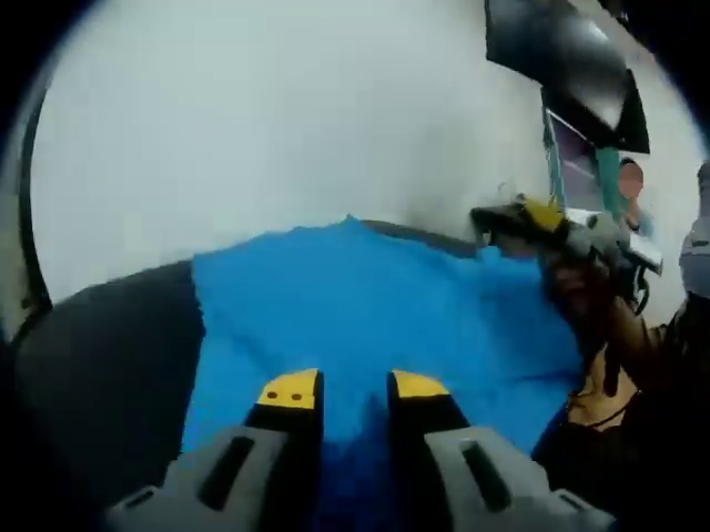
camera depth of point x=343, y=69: 61.1 centimetres
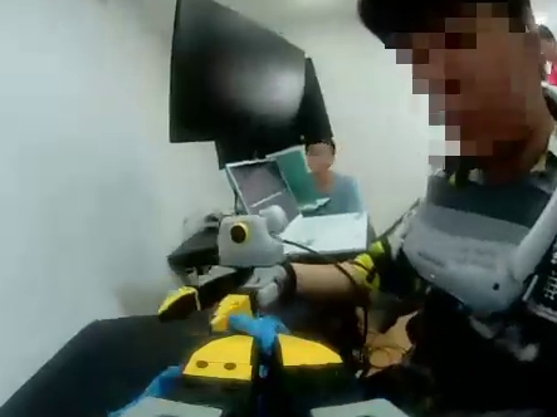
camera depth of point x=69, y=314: 53.4 centimetres
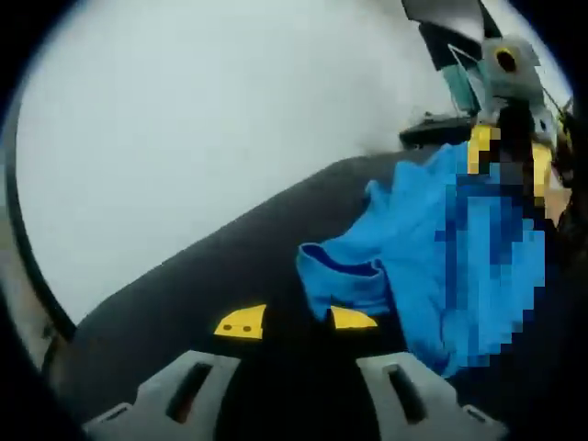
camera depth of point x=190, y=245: 46.5 centimetres
